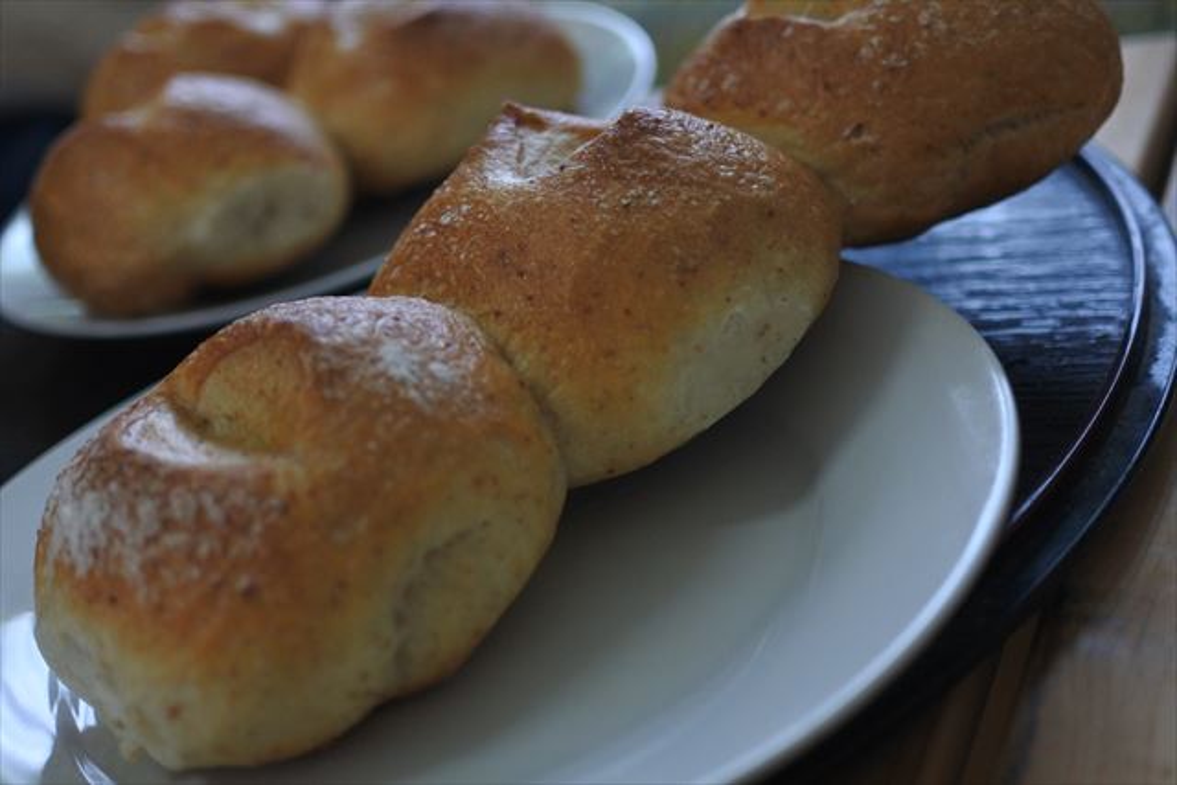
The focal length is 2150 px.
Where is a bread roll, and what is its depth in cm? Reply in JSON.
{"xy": [293, 530], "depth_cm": 28.9}
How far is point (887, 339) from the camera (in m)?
0.35
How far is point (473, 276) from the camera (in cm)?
33.6
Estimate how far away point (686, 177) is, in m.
0.34
